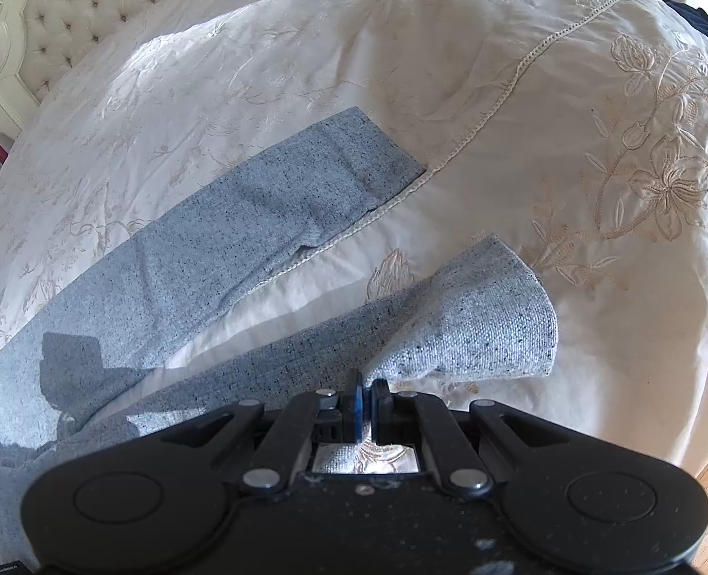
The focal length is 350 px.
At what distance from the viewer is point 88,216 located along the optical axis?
16.79 inches

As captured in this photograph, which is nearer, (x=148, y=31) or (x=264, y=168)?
(x=264, y=168)

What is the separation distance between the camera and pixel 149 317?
313mm

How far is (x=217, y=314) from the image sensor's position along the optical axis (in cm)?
29.6

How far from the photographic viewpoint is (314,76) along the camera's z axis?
0.42 metres

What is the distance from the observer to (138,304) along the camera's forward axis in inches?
12.73

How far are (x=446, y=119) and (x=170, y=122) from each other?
1.426ft

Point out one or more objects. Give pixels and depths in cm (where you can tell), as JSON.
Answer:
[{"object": "tufted headboard", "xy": [49, 19]}, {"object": "embroidered bedspread", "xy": [499, 74], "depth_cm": 24.6}]

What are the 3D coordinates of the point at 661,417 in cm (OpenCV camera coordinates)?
(19.7, 8.3, 15.3)

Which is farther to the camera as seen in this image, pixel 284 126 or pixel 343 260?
pixel 284 126

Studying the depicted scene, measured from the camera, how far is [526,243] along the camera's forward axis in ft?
0.73

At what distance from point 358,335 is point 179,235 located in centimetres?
23.7

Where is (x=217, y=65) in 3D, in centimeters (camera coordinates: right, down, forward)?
(-26.0, -41.7, 53.9)

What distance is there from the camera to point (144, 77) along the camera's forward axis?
27.13 inches

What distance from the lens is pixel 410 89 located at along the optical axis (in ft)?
1.12

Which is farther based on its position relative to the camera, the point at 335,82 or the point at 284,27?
the point at 284,27

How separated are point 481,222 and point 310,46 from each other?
41.9 centimetres

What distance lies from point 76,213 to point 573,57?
0.68m
